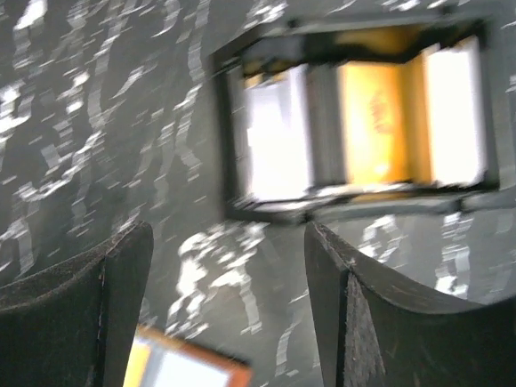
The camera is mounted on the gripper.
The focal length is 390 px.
Q1. Need depth of the orange-gold credit card at <369, 80> from the camera. (Unit: millimetres)
A1. 280

Q2. How far laterally do the gripper fingers have to travel to be aligned with the orange-gold credit card at <369, 80>? (Unit: millimetres)
A2. 100 right

